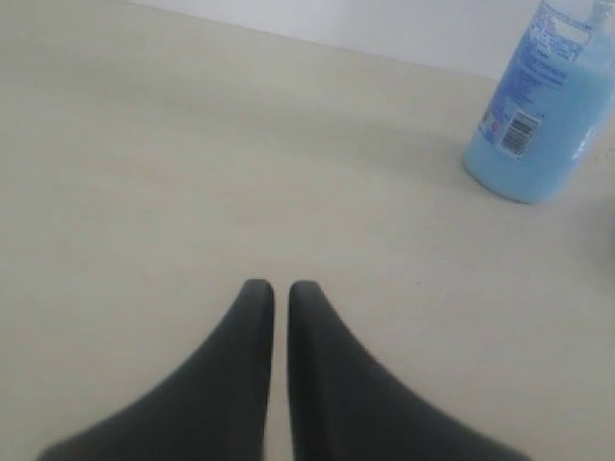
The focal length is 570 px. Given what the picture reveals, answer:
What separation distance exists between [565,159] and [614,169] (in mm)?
153

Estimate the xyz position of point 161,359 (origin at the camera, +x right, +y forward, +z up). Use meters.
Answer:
(-0.076, 0.301, -0.067)

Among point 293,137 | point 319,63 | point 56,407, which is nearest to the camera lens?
point 56,407

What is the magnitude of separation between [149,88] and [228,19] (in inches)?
7.71

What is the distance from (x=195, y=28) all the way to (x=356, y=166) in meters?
0.281

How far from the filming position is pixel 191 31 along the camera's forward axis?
617 millimetres

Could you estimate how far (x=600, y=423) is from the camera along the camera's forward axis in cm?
33.6

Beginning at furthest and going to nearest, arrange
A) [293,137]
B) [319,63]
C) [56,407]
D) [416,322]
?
[319,63] > [293,137] > [416,322] > [56,407]

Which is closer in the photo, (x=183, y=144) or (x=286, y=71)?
(x=183, y=144)

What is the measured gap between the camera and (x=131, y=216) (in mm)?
376

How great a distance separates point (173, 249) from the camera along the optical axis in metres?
0.361

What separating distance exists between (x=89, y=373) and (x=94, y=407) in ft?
0.061

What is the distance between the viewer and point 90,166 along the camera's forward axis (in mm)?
405

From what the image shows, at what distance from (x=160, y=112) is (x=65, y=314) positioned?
0.736 feet

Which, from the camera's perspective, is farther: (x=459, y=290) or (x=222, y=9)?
(x=222, y=9)

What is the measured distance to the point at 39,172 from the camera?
38.9cm

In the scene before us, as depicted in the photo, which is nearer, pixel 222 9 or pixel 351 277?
pixel 351 277

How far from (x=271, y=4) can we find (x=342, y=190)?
0.302 meters

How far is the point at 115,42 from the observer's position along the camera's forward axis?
0.559 m

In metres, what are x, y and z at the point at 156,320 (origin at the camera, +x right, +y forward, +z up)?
(-0.083, 0.319, -0.049)

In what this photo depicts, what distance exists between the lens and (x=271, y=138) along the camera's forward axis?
0.487 meters

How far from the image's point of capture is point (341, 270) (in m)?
0.381

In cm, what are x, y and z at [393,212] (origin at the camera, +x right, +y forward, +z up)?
(6.6, 44.3, 1.4)
